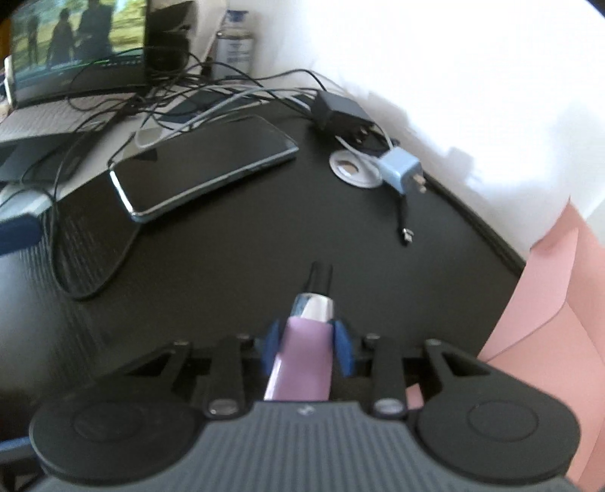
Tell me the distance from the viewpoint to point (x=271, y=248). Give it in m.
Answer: Estimated at 0.20 m.
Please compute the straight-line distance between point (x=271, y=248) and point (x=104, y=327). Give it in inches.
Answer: It's about 5 in.
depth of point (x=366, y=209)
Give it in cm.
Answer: About 25 cm.
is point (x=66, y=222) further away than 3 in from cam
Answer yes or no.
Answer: Yes.
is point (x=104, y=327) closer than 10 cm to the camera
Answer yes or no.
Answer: No.
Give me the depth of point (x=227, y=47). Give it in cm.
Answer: Depth: 36 cm.
